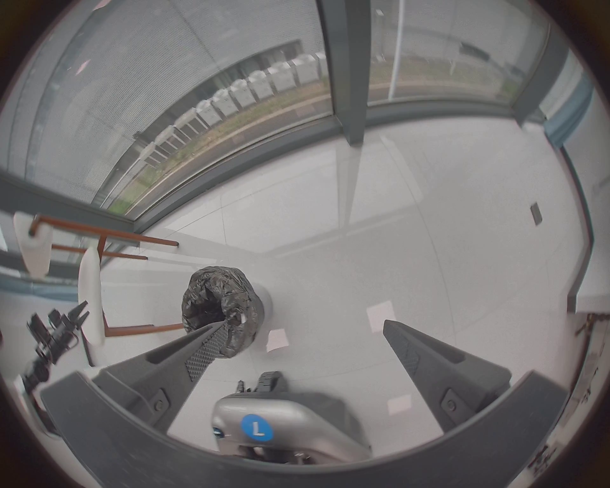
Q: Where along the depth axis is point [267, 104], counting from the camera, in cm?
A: 51.2 cm.
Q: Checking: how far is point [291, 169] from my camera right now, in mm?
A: 666 mm.
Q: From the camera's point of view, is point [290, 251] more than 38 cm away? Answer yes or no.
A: Yes.
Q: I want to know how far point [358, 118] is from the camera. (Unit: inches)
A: 19.7 in.
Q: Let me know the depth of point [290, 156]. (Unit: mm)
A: 679 mm.
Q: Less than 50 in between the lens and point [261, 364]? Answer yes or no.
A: Yes.
